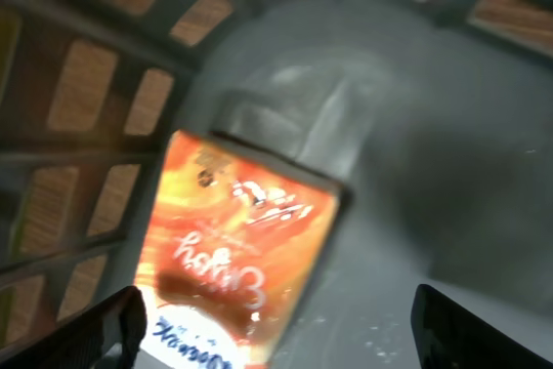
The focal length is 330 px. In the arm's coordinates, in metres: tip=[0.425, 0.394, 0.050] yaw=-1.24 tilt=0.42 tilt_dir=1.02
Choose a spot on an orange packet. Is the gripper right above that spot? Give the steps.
Orange packet: pixel (241, 221)
Where the gripper would land: (276, 302)
Offset right in the image ≈ -0.011 m
Offset up in the image ≈ 0.023 m
Image right, in the arm's axes = (cos(yaw), sin(yaw)) = (cos(-1.24), sin(-1.24)) = (0.325, -0.946)
Image up, in the arm's axes = (-sin(yaw), cos(yaw)) = (0.946, 0.325)
Move = offset right * image right + offset up * image up = -0.011 * (0.325, -0.946) + 0.023 * (0.946, 0.325) = (0.018, 0.018) m
Target = tip + move = (0.425, 0.394) + (0.018, 0.018) = (0.443, 0.412) m
Length of the move = sqrt(0.018^2 + 0.018^2) = 0.025 m
Lined up (within 0.02 m)? 0.025 >= 0.02, so no
